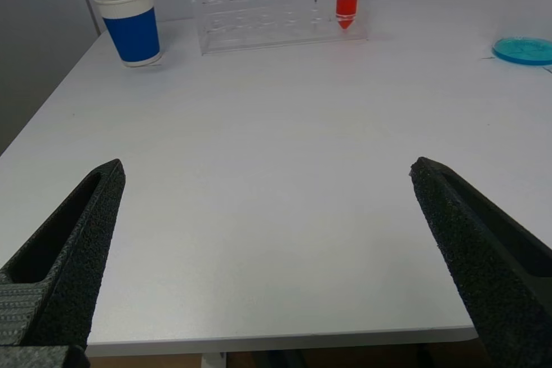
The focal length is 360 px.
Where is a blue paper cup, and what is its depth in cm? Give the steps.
Position in the image: (125, 3)
Edge pixels: (108, 29), (155, 22)
Size in pixels = √((155 - 108)² + (29 - 22)²) = 48 px
Actual size ≈ 6.3 cm
Depth = focal length × actual size / size in pixels = 360 × 6.3 / 48 = 47.2 cm
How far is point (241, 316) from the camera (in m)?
0.222
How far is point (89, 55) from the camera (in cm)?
57.1
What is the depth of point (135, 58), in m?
0.506
